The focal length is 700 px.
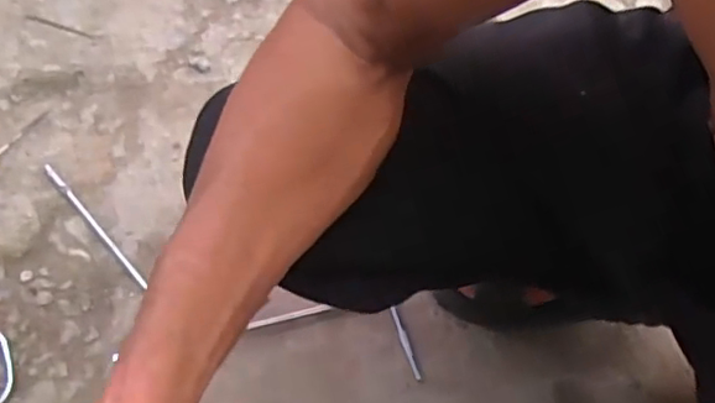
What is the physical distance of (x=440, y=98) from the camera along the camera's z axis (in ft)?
1.472

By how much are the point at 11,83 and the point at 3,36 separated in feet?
0.326

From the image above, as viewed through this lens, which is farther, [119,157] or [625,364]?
[119,157]

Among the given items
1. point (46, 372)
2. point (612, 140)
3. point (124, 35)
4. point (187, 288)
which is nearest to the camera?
point (187, 288)

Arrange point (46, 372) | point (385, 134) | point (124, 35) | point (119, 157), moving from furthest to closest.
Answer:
point (124, 35) > point (119, 157) > point (46, 372) > point (385, 134)

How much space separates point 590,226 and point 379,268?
0.492 ft

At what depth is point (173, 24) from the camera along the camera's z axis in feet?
3.069

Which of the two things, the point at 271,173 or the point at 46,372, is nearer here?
the point at 271,173

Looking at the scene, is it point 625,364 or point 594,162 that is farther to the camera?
point 625,364

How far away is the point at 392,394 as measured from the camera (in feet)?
2.338

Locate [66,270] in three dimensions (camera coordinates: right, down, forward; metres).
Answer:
(-0.319, 0.075, 0.747)

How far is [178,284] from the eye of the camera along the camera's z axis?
340 millimetres

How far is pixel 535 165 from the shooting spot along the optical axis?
1.584 feet

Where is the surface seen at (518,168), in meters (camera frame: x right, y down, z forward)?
(0.108, -0.023, 0.484)

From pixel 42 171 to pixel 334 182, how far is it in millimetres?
565

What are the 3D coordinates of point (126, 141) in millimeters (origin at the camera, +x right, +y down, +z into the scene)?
(-280, -73, 823)

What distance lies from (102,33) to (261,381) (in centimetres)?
53.2

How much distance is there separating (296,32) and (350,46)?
3.2 cm

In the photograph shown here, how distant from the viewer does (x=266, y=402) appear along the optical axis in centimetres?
69.6

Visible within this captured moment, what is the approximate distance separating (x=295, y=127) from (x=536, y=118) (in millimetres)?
182

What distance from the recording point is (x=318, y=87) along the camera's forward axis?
1.192 ft

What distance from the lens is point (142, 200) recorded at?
2.586ft

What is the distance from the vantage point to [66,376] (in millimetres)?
696
